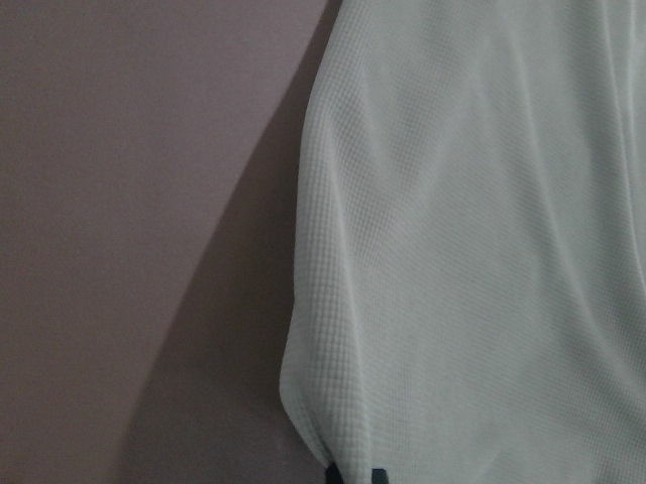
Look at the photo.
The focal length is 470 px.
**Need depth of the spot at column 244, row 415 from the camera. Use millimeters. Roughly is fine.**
178

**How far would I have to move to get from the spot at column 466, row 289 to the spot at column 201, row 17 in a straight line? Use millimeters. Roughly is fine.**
165

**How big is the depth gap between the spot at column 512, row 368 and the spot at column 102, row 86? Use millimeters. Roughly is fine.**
91

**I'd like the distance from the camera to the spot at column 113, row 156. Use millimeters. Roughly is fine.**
157

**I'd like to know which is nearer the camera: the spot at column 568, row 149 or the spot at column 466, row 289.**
spot at column 466, row 289

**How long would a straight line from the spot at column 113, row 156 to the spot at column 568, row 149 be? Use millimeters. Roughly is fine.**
244

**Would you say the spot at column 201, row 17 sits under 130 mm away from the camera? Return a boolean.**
False

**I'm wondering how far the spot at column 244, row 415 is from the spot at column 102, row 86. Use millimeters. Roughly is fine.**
127

